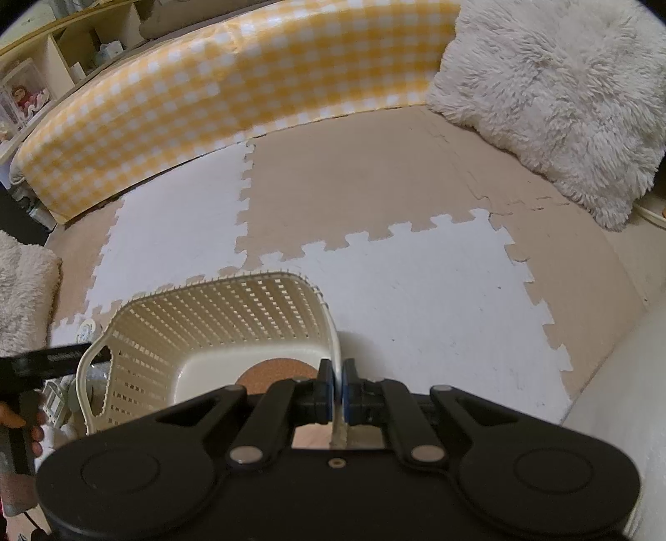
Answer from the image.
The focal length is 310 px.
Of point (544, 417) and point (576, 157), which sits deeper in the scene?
point (576, 157)
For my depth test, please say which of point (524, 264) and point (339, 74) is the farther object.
point (339, 74)
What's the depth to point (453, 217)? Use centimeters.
31.9
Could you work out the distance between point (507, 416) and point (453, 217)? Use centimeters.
28.7
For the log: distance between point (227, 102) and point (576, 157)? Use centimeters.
50.2
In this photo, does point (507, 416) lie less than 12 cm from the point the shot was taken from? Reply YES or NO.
YES
